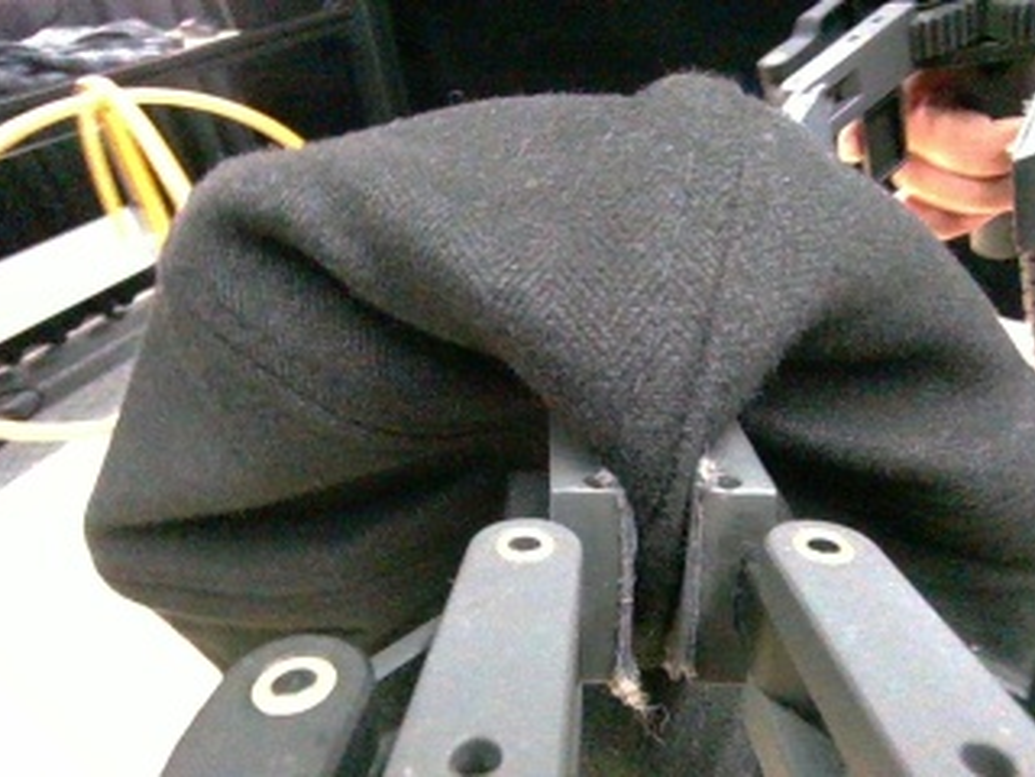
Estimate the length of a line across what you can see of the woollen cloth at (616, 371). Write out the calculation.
Real size ~ 13.7 cm
Opposite edges: (138, 368), (1034, 375)
Apparent size = sqrt((1034 - 138)**2 + (375 - 368)**2) = 896 px
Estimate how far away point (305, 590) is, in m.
0.11
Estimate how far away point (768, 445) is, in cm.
10.3
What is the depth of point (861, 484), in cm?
10.3
